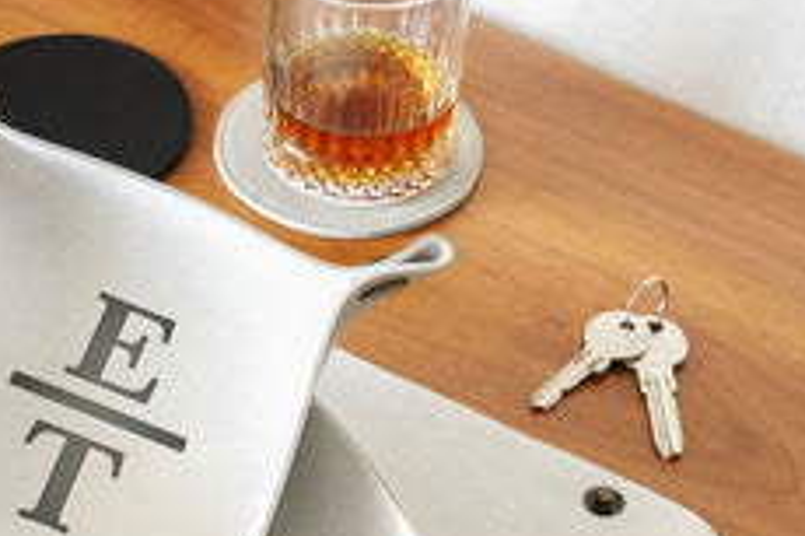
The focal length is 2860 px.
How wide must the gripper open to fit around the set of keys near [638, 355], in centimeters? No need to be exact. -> Probably around 6 centimeters.
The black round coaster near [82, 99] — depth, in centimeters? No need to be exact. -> I'd say 107 centimeters.
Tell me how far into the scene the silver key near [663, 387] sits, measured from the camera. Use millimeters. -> 972 millimeters.
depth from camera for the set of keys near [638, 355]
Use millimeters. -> Approximately 984 millimeters.
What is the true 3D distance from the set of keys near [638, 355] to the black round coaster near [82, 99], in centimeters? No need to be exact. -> approx 24 centimeters
